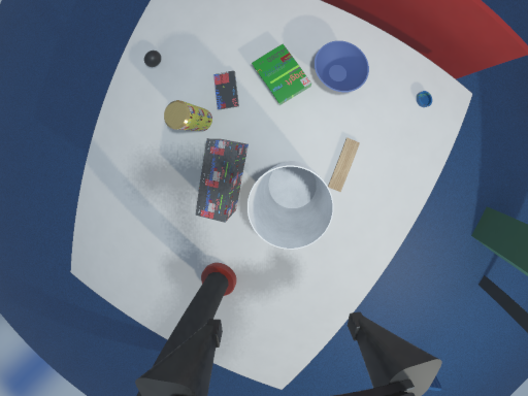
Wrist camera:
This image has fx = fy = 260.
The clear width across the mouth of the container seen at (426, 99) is 2.9 centimeters.
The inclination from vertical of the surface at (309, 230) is 1 degree.
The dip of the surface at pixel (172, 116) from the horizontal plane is 0 degrees.
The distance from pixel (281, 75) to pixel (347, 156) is 21.6 centimeters.
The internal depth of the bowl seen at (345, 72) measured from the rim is 5.6 centimeters.
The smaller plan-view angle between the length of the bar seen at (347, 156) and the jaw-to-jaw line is 69 degrees.
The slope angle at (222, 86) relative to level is 0 degrees.
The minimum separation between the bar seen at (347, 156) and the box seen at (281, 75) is 13.2 centimeters.
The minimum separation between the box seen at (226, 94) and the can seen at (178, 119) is 1.8 centimeters.
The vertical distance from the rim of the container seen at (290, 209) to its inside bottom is 20.3 centimeters.
